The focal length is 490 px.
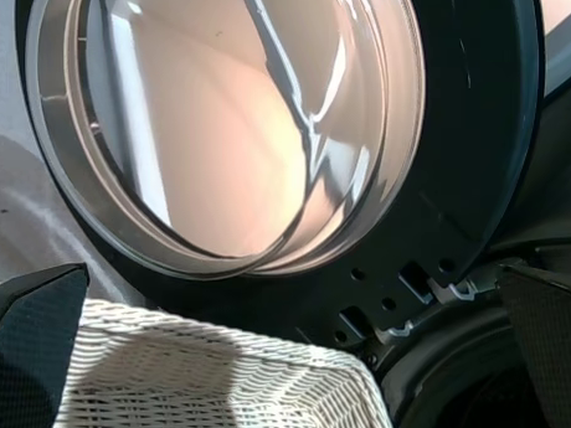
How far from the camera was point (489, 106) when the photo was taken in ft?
0.924

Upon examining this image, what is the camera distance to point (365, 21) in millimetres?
284

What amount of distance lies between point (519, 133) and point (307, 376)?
219 mm

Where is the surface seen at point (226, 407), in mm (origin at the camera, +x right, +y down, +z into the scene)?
(-43, 140, 344)

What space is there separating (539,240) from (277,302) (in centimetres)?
19.3

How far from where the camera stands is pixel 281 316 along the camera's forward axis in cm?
40.4

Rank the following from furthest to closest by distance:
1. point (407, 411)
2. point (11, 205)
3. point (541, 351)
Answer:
1. point (11, 205)
2. point (407, 411)
3. point (541, 351)

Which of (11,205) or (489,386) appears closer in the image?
(489,386)

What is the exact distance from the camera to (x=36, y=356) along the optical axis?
8.1 centimetres

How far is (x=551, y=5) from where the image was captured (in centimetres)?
30.9

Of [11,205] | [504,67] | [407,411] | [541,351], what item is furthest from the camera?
[11,205]

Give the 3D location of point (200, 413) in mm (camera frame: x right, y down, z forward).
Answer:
(-59, 139, 328)

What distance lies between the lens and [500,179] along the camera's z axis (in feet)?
0.969

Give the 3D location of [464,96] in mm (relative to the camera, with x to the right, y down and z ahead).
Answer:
(99, -66, 284)

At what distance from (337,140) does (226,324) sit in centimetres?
20.6

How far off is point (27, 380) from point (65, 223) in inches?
26.51

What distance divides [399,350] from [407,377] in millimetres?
27

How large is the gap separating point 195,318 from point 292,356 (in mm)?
131

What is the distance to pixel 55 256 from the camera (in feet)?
2.121

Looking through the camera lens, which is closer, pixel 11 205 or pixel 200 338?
pixel 200 338

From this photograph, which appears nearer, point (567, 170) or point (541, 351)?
point (541, 351)

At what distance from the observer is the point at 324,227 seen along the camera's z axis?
33.9 centimetres

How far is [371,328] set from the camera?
0.380 metres
